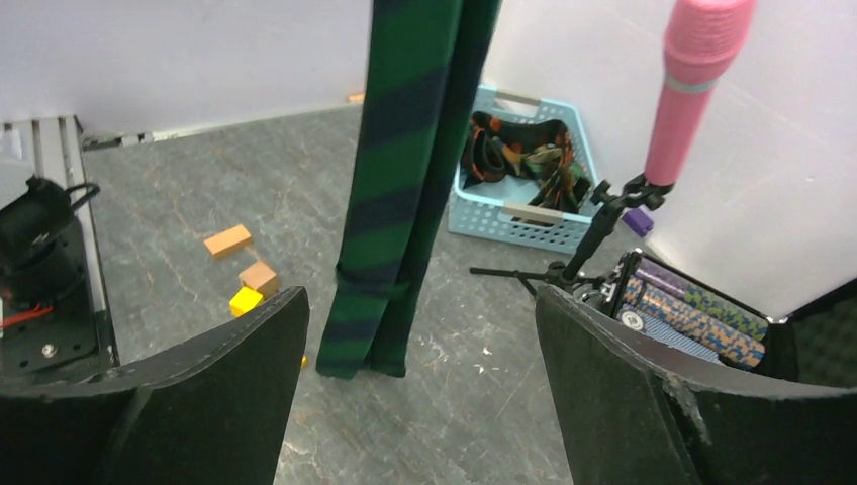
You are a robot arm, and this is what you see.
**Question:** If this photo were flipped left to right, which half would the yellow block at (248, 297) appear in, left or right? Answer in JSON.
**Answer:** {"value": "right"}

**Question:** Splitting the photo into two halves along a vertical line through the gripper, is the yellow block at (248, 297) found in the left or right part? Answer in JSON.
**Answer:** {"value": "left"}

